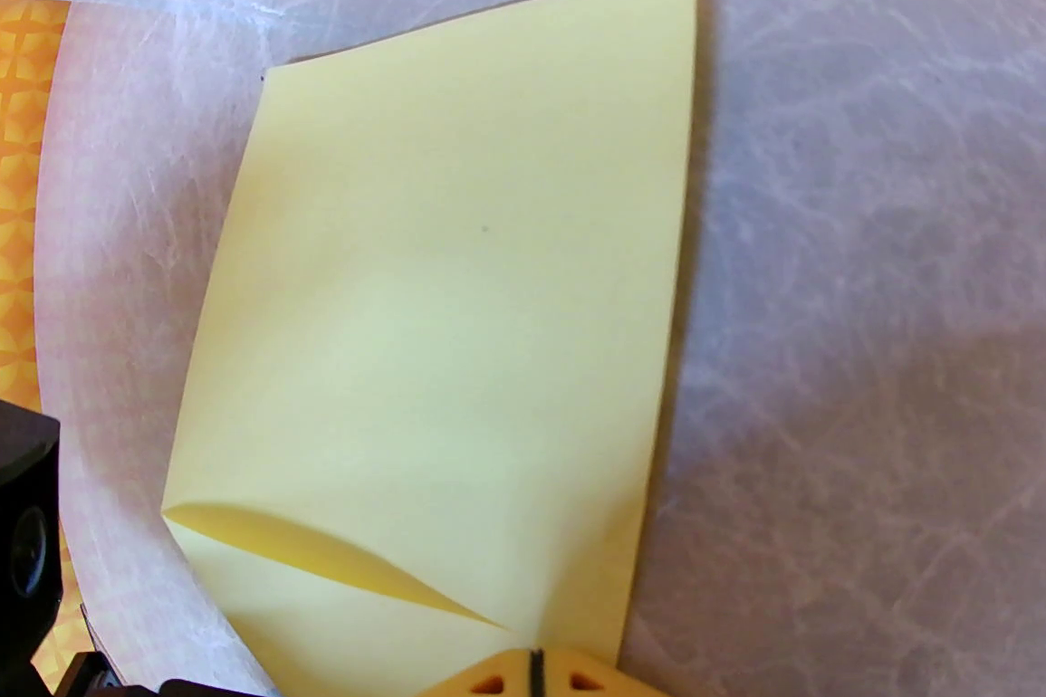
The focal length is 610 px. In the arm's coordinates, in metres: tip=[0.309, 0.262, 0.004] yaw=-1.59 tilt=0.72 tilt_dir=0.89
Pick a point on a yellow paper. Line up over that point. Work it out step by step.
Yellow paper: pixel (418, 417)
Going straight down, the gripper lands at: (548, 649)
Offset right in the image ≈ -0.021 m
Offset up in the image ≈ 0.039 m
Image right, in the arm's axes = (cos(yaw), sin(yaw)) = (cos(-1.59), sin(-1.59)) = (-0.019, -1.000)
Image up, in the arm's axes = (-sin(yaw), cos(yaw)) = (1.000, -0.019)
Move = offset right * image right + offset up * image up = -0.021 * (-0.019, -1.000) + 0.039 * (1.000, -0.019) = (0.039, 0.020) m
Goal = tip + move = (0.309, 0.262) + (0.039, 0.020) = (0.348, 0.282) m
Distance to move = sqrt(0.039^2 + 0.020^2) = 0.044 m
Lined up before moving (within 0.02 m)? 0.044 >= 0.02, so no
